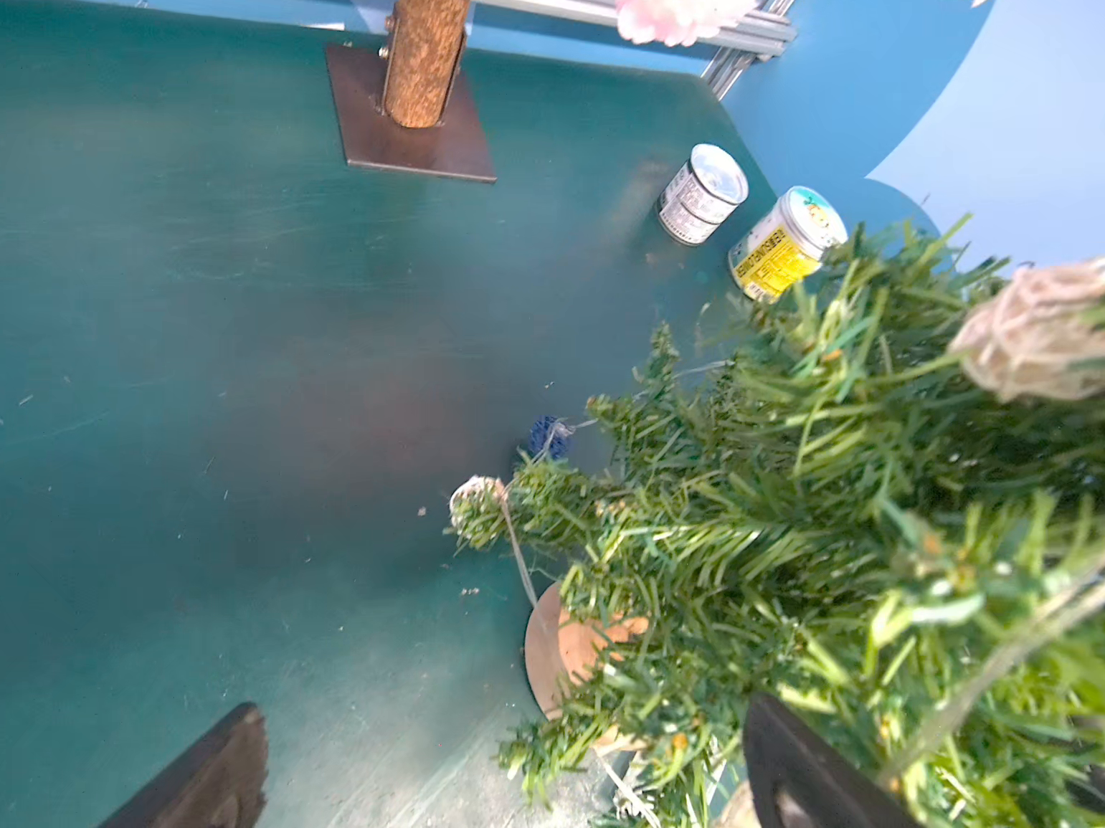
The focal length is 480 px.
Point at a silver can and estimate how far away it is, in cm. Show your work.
Pixel: (708, 187)
Opposite edges: (676, 173), (725, 218)
Size in pixels = √((725 − 676)² + (218 − 173)²) = 67 px
Physical size ≈ 6.9 cm
Depth = focal length × physical size ÷ size in pixels = 480 × 6.9 ÷ 67 = 49.4 cm
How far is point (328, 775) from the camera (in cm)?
26.2
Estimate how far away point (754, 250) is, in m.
0.530
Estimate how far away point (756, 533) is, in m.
0.130
